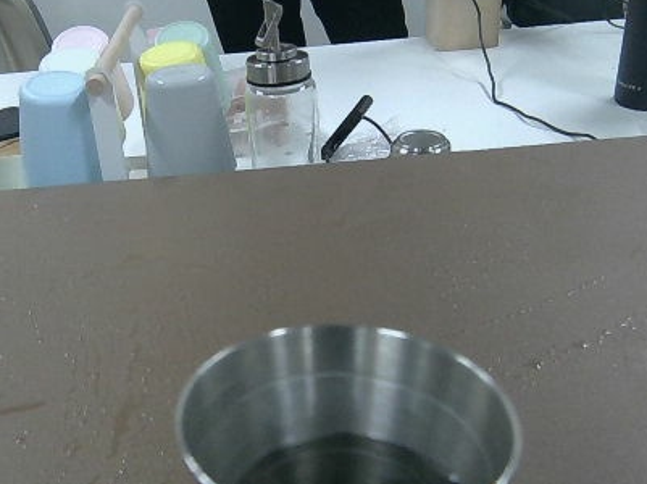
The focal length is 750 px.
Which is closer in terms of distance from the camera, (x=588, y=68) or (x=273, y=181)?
(x=273, y=181)

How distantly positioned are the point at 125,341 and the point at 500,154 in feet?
1.039

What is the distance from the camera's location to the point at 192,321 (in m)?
0.395

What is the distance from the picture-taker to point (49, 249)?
1.535 feet

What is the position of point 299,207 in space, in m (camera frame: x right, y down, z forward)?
(-0.016, -0.023, 0.503)

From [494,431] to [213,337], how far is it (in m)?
0.199

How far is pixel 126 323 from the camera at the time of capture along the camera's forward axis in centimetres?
39.6

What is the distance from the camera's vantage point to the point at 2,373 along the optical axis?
363 mm

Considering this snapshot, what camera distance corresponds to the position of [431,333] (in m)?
0.380

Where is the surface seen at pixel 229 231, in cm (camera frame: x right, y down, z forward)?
(-6.0, -0.7, 47.9)

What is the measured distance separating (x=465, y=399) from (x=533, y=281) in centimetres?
20.9

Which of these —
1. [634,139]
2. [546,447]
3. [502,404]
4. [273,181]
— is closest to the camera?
[502,404]

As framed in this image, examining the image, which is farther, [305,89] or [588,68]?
[588,68]

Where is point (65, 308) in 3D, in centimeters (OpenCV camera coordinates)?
(-14.4, 3.7, 41.0)

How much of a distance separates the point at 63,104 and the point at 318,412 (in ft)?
1.379

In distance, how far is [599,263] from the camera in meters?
0.430

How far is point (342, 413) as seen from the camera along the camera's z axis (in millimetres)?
229

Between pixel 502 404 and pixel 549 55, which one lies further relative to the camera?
pixel 549 55

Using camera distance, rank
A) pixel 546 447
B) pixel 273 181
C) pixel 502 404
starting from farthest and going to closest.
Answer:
1. pixel 273 181
2. pixel 546 447
3. pixel 502 404

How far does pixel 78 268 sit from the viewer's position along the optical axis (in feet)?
1.466

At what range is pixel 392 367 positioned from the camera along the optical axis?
0.229 meters

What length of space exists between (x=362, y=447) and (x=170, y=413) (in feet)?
0.449

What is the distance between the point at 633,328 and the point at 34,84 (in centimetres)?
45.9
